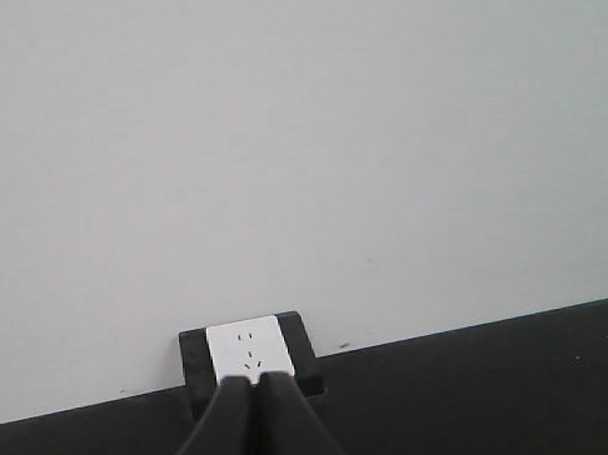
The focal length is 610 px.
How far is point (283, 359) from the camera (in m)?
0.685
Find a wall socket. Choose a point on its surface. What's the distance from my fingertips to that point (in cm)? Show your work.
Where the fingertips would meet: at (254, 415), depth ~ 12.0 cm
Wall socket: at (249, 349), depth ~ 69.2 cm
Ahead = object depth - fingertip depth = 69.2 - 12.0 = 57.2 cm
Right of the fingertips ~ -0.4 cm
Down from the fingertips ~ 6.9 cm
Straight-line distance = sqrt(ahead**2 + right**2 + down**2) = sqrt(57.2**2 + (-0.4)**2 + 6.9**2) = 57.6 cm
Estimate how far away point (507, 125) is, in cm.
74.2
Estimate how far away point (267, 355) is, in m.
0.688
